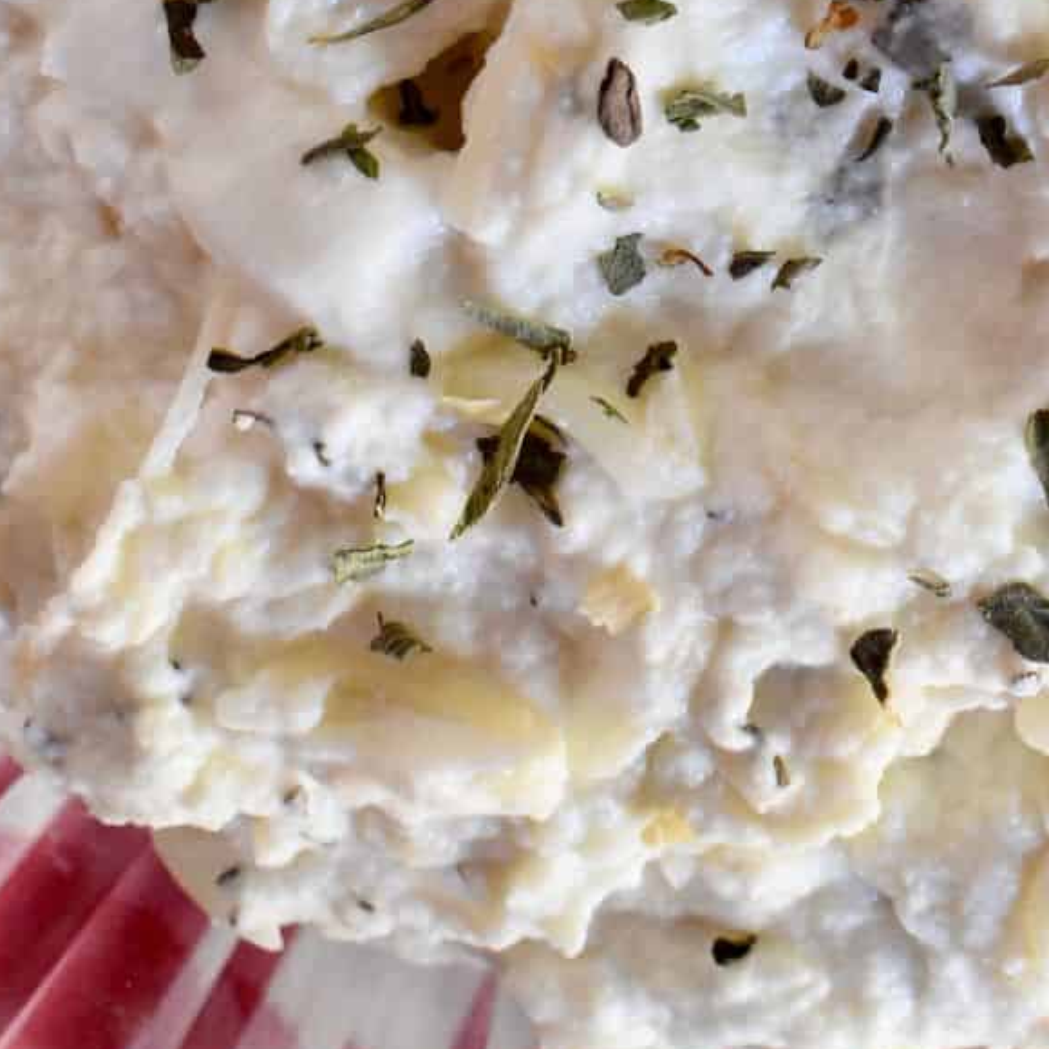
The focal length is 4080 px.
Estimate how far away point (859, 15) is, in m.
0.221
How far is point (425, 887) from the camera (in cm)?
23.9
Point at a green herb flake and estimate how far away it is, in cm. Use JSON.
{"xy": [501, 453], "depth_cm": 22.1}
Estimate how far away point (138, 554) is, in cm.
22.4
